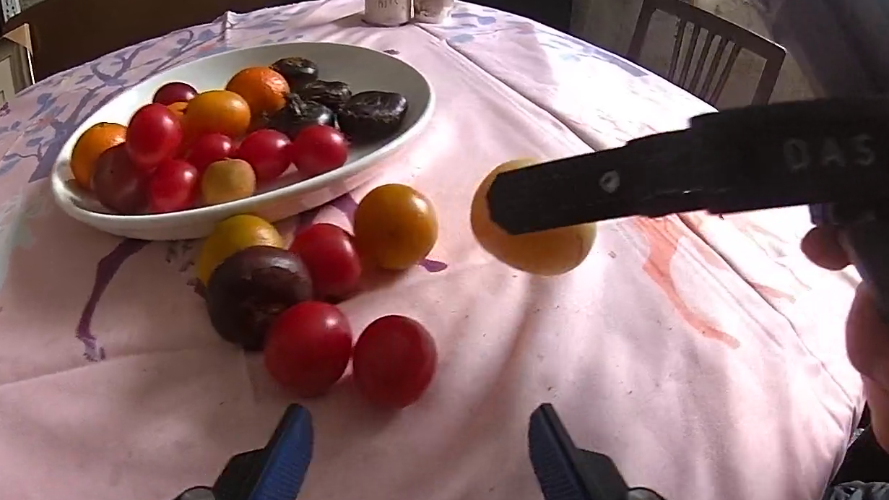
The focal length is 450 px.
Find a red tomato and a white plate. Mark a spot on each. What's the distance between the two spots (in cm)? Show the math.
Red tomato: pixel (310, 337), depth ≈ 14.3 cm
White plate: pixel (367, 70), depth ≈ 31.5 cm
Gap across the image ≈ 19.5 cm
Depth gap = 31.5 - 14.3 = 17.2 cm
Total distance = √(gap across the image² + depth gap²) = √(19.5² + 17.2²) = 26.0 cm
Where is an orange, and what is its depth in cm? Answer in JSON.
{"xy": [102, 135], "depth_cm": 20.2}
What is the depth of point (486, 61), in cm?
41.6
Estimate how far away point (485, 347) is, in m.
0.172
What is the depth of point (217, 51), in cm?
44.8
